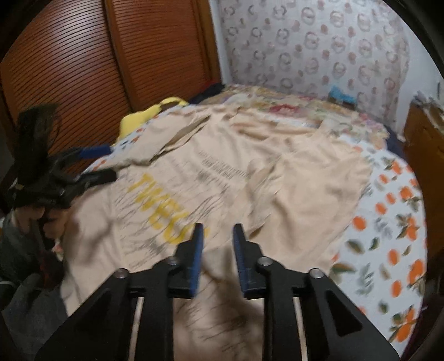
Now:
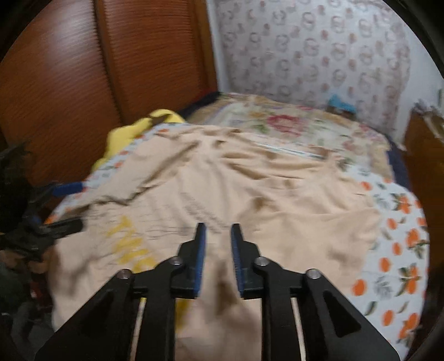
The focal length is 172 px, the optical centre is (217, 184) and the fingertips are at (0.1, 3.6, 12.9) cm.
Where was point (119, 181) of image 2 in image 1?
[139, 147]
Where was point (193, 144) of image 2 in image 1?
[205, 117]
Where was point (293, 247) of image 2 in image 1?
[296, 185]
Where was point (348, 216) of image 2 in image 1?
[340, 164]
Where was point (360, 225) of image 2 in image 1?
[352, 171]
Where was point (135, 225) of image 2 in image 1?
[156, 179]
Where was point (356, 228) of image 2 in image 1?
[348, 172]
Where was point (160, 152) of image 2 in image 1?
[175, 125]
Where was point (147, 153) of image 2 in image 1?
[163, 126]
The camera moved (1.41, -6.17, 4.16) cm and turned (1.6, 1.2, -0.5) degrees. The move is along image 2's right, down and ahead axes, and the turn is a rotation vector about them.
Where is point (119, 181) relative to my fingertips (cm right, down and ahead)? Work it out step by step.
Same point in image 1: (139, 147)
Lens distortion: too large to triangulate
Depth ≈ 28.5 cm
Right of the camera ≈ -18.4 cm
Down from the camera ≈ -0.6 cm
Offset = (right, down, depth) - fingertips = (-18.4, -0.6, 28.5) - (0.1, 3.6, 12.9) = (-18.5, -4.2, 15.6) cm
Between the fingers? no
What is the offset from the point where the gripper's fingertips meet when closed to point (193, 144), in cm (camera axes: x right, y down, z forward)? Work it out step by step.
Same point in image 1: (205, 117)
Lens distortion: too large to triangulate
Depth ≈ 33.4 cm
Right of the camera ≈ -4.7 cm
Down from the camera ≈ -8.0 cm
Offset = (right, down, depth) - fingertips = (-4.7, -8.0, 33.4) - (0.1, 3.6, 12.9) = (-4.8, -11.6, 20.5) cm
Between the fingers? no
